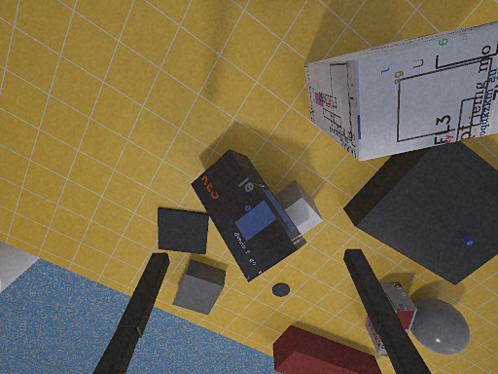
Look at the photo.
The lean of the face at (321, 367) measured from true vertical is 90 degrees.
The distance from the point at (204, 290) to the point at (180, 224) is 79 mm.
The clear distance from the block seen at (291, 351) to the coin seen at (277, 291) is 56 mm.
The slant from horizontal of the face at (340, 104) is 90 degrees.
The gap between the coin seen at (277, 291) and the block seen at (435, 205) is 116 mm.
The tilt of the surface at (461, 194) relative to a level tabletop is 0 degrees.
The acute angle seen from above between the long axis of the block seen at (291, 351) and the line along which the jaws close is 30 degrees.
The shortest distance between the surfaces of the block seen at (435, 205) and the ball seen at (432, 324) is 37 mm.
